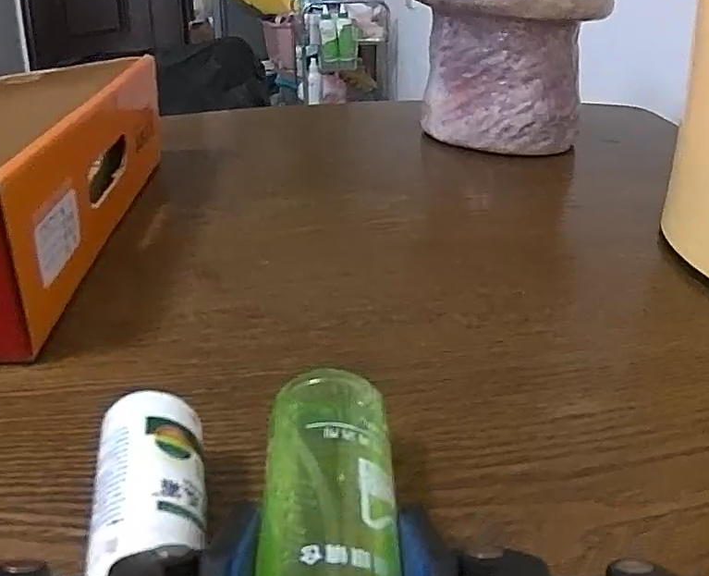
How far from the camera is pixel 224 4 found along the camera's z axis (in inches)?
110.22

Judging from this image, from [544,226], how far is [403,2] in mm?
1633

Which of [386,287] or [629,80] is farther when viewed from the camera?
[629,80]

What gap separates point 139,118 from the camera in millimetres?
371

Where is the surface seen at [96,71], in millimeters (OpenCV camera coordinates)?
(-162, -141, 403)

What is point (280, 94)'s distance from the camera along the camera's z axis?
6.628 ft

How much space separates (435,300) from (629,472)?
113 mm

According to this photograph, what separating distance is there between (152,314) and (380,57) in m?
1.864

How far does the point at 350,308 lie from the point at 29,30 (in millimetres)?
4862

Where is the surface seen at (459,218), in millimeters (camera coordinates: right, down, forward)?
(54, -36, 354)

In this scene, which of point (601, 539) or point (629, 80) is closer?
point (601, 539)

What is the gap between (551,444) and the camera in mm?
205

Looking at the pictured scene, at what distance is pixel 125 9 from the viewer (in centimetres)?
428.1

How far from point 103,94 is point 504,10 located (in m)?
0.233

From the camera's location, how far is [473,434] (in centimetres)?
21.1

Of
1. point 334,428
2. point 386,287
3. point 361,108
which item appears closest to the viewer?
point 334,428

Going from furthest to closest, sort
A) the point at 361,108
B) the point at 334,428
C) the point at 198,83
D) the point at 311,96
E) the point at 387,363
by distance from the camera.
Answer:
the point at 311,96 → the point at 198,83 → the point at 361,108 → the point at 387,363 → the point at 334,428

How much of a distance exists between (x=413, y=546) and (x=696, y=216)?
0.259m

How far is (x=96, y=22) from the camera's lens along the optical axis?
4273 millimetres

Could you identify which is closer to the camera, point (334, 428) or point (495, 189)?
point (334, 428)

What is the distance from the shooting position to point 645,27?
27.63 inches

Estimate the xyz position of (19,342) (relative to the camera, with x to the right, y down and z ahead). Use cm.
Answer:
(-12.4, 1.8, 23.4)

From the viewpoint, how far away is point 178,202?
1.231ft
